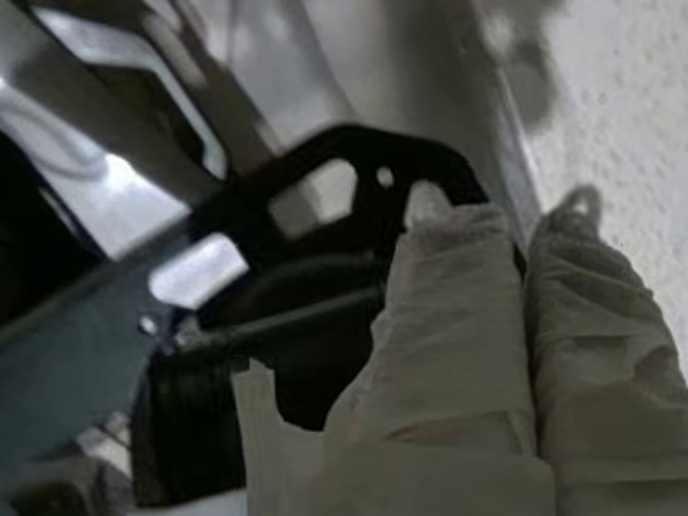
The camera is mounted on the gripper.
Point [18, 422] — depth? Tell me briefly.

I'd say 40.7 cm.

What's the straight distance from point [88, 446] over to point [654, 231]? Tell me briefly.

Roughly 21.9 cm.

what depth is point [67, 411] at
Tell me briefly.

Depth: 40.8 cm.

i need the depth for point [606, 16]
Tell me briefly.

That's 36.2 cm.

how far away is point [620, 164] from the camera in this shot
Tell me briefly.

The camera is 38.1 cm from point [620, 164].

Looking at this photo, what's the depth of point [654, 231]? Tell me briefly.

Depth: 39.1 cm.

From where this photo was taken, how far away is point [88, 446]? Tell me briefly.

About 41.1 cm.

